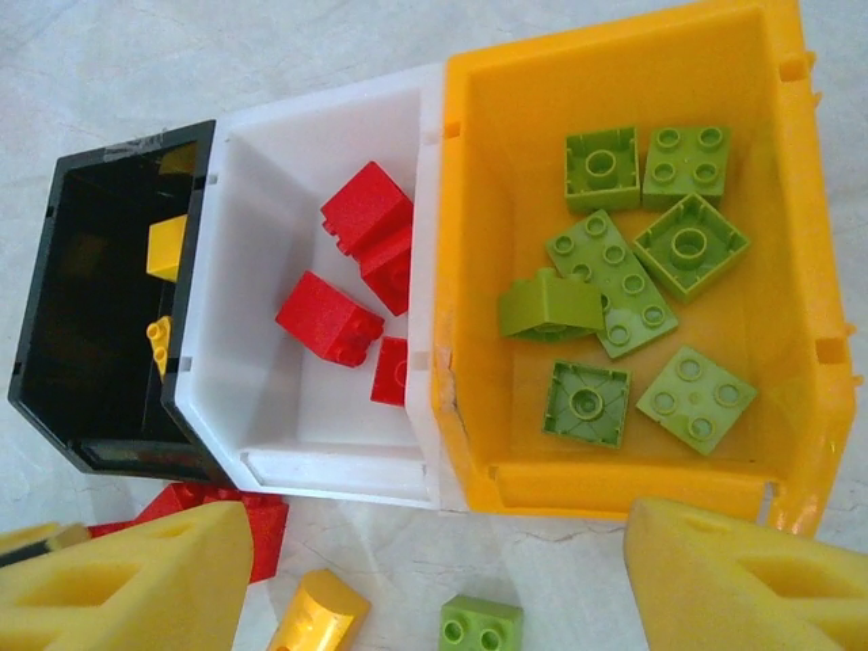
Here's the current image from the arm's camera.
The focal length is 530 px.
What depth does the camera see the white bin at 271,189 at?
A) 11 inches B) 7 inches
A
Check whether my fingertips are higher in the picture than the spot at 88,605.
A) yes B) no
A
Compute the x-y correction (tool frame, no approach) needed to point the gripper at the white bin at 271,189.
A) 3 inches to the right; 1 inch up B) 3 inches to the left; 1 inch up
B
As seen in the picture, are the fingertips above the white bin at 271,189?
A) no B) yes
A
